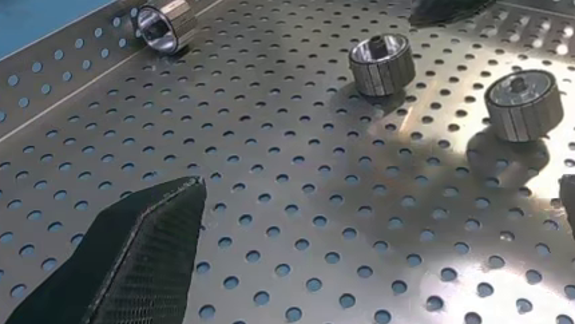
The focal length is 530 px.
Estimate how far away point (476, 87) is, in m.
0.310
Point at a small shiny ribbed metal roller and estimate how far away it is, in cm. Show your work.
Position in the image: (526, 103)
Edges: (490, 115), (560, 97)
Size in the image = sqrt((560 - 490)^2 + (115 - 97)^2) = 72 px
True size ≈ 3.3 cm
Distance = focal length * true size / size in the image = 530 * 3.3 / 72 = 24.3 cm
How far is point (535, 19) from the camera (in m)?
0.367
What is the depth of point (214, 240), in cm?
22.7
